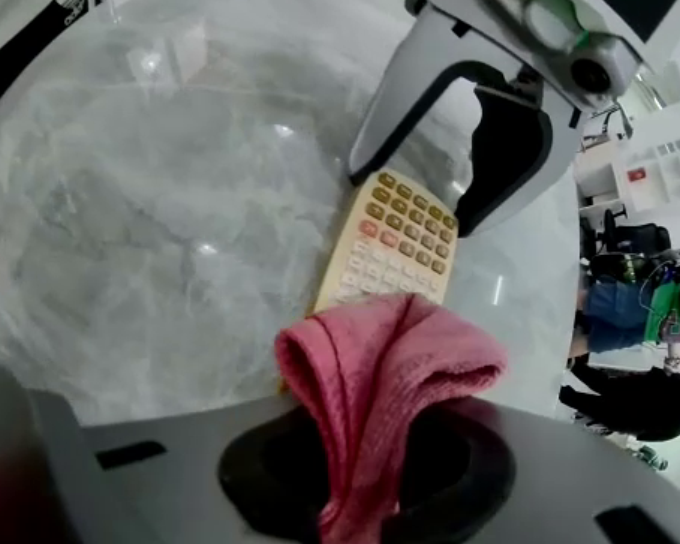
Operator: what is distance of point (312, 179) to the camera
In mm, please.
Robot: 124 millimeters
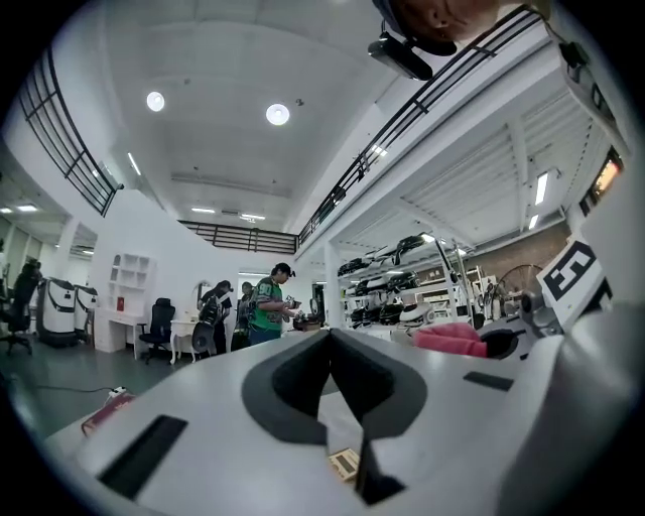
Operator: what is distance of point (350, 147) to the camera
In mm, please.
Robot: 3440 millimeters
